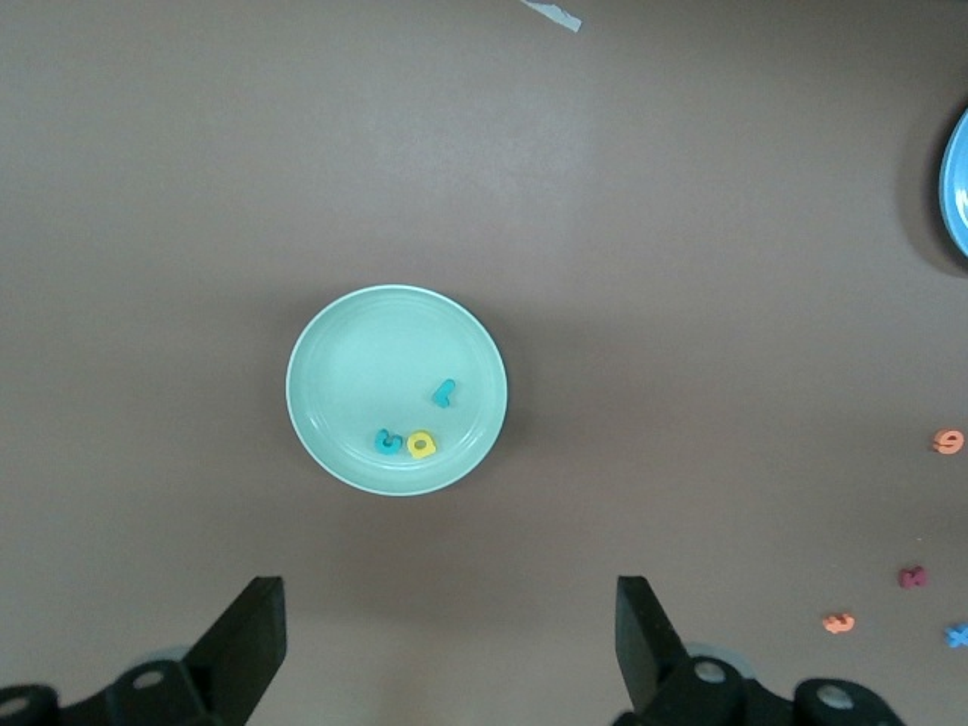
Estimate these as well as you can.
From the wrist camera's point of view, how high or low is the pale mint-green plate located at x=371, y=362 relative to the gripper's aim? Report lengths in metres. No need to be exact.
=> up 0.04 m
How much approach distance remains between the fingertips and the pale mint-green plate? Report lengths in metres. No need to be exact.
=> about 0.38 m
